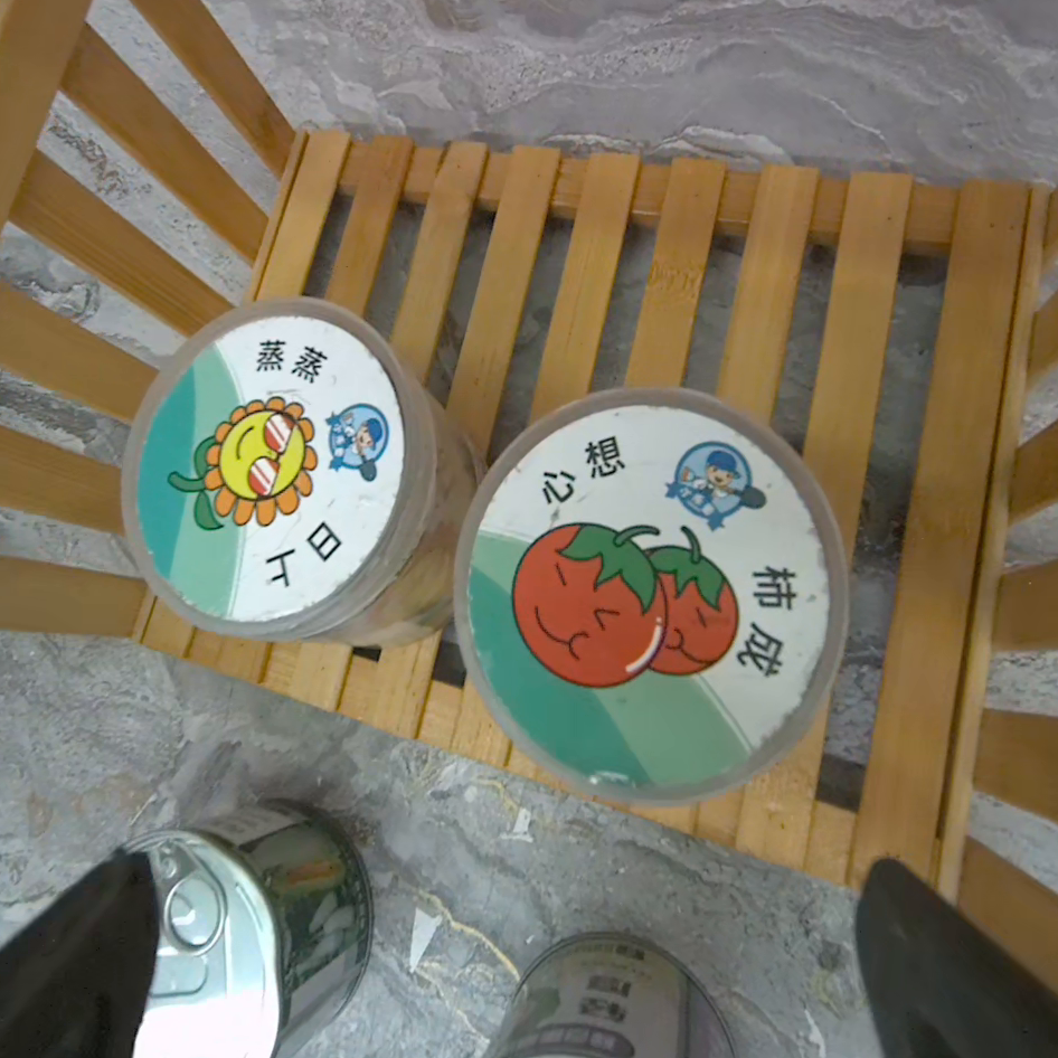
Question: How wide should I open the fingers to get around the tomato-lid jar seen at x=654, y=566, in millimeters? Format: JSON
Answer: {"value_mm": 82}

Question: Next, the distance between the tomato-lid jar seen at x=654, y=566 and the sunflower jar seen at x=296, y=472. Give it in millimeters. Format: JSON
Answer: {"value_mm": 90}

